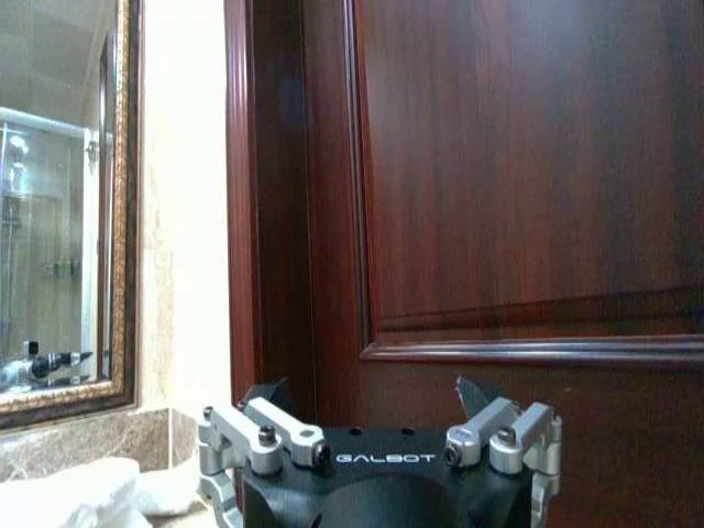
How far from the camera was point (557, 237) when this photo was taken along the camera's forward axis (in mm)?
344

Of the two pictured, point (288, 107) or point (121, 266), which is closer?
point (288, 107)

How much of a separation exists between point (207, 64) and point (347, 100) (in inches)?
17.01

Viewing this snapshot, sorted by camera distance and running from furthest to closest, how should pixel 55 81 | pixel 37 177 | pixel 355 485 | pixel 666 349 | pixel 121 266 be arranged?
1. pixel 37 177
2. pixel 55 81
3. pixel 121 266
4. pixel 666 349
5. pixel 355 485

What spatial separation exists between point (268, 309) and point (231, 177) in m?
0.188

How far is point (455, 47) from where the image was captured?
1.430ft

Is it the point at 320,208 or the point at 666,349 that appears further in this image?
the point at 320,208

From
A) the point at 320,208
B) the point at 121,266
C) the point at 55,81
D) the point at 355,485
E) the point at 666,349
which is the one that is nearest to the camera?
the point at 355,485

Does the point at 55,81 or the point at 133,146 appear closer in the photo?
the point at 133,146

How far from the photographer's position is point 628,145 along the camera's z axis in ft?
1.001

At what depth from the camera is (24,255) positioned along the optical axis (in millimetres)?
2254

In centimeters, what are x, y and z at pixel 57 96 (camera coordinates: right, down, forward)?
(-163.1, -70.2, 194.6)

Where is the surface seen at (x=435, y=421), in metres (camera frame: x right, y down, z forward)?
(0.094, 0.139, 0.435)

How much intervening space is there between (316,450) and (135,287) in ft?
2.936

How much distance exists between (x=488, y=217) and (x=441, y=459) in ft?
1.020

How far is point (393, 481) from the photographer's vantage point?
11.0 centimetres

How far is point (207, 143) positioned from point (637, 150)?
76.7cm

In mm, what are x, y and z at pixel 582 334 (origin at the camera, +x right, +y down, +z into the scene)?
(204, 45, 325)

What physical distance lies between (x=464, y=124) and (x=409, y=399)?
0.264 meters

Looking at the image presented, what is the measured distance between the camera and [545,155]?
13.96 inches

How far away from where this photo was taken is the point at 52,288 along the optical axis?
2.327m

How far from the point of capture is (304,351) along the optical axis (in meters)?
0.619

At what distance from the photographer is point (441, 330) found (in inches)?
17.22
